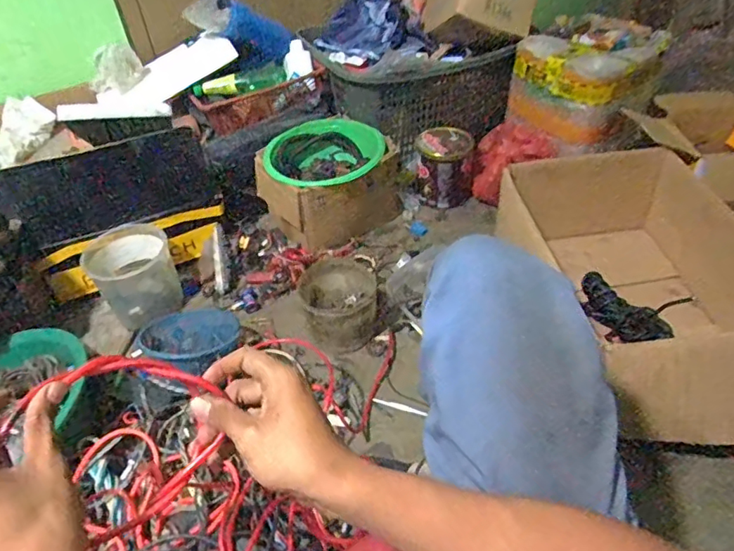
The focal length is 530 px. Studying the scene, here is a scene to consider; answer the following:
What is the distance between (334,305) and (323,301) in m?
0.040

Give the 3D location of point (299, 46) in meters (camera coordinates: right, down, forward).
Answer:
(-0.157, -0.534, 1.227)

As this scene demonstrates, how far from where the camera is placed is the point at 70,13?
110.0cm

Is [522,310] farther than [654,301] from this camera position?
No

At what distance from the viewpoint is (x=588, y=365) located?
1.483 ft

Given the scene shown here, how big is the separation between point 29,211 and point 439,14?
3.171 ft

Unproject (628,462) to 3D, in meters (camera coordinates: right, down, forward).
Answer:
(0.400, 0.285, 0.825)

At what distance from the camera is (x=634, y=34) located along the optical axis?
118.2 centimetres

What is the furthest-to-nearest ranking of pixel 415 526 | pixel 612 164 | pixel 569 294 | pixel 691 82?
1. pixel 691 82
2. pixel 612 164
3. pixel 569 294
4. pixel 415 526

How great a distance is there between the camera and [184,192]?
1169 millimetres

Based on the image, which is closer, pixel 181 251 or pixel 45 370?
pixel 45 370

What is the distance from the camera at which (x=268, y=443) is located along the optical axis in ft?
1.234

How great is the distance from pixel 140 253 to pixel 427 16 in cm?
84.8

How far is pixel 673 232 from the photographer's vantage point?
1.014 metres

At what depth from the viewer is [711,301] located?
103.9 centimetres

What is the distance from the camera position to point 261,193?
1226mm

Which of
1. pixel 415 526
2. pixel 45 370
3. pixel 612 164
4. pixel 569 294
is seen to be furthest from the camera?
pixel 612 164

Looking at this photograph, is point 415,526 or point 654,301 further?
point 654,301

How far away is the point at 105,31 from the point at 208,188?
15.79 inches

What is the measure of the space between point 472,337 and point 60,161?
3.081ft

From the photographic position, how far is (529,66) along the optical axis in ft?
3.777

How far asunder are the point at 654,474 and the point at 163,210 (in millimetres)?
1050

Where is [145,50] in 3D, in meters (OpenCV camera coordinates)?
(-0.536, -0.546, 1.271)
